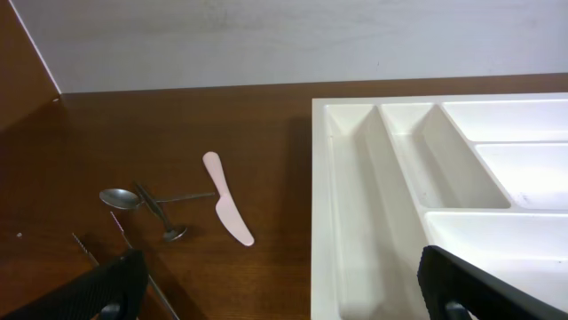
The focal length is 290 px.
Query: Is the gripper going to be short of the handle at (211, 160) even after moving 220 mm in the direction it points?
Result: yep
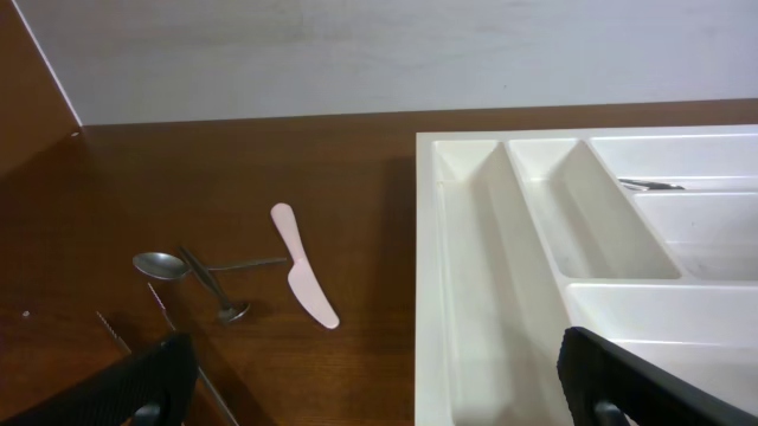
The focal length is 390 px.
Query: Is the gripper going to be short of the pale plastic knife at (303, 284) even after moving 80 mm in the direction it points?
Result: yep
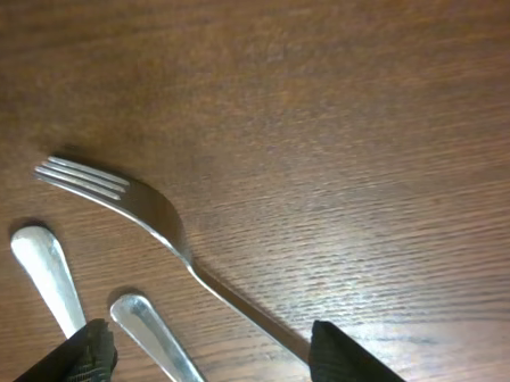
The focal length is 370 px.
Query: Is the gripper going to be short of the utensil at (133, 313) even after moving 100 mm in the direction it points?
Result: nope
